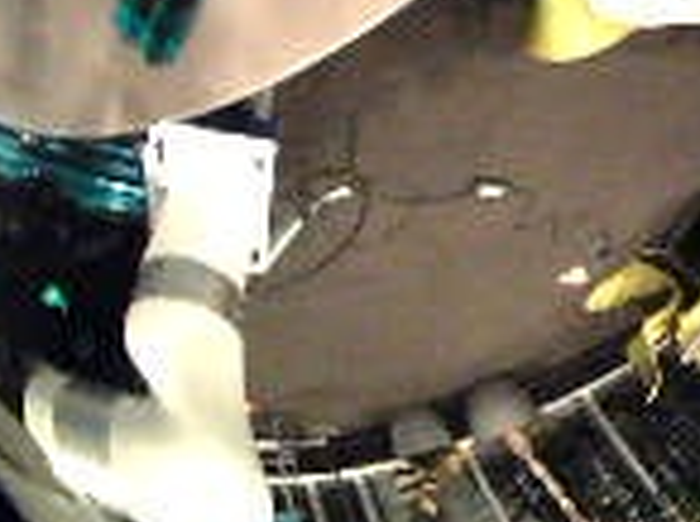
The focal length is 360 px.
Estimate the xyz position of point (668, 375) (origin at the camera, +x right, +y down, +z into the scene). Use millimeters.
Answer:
(3058, 1638, 3093)

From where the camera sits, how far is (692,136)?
49.99 inches

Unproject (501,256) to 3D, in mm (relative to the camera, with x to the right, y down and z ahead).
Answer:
(697, 8, 1691)

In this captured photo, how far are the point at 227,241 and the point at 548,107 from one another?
47.64 inches

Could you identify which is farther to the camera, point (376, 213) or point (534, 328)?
point (534, 328)

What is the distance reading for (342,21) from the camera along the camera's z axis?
23.4 centimetres

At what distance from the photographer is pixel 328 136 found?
1147mm

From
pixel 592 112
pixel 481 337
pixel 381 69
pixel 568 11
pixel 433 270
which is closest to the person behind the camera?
pixel 568 11

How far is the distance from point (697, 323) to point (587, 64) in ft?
8.335

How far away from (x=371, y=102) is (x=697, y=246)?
2808 millimetres

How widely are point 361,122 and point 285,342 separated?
4.309ft

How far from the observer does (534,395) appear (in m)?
3.236

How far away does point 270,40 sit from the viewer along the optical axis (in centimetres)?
24.5

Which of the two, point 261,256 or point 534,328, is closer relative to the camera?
point 261,256

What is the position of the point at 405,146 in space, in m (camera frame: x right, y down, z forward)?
(0.172, -0.374, 1.184)

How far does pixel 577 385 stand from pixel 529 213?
247.1 centimetres

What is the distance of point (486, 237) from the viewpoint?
157.3 centimetres

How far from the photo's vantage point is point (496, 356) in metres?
2.520

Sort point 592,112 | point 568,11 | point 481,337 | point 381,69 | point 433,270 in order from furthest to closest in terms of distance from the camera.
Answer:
point 481,337 → point 433,270 → point 592,112 → point 381,69 → point 568,11

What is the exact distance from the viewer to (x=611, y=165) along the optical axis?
4.398ft

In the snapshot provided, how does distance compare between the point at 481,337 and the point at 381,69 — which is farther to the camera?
the point at 481,337

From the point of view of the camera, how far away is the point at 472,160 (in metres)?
1.246

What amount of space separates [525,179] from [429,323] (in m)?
0.985
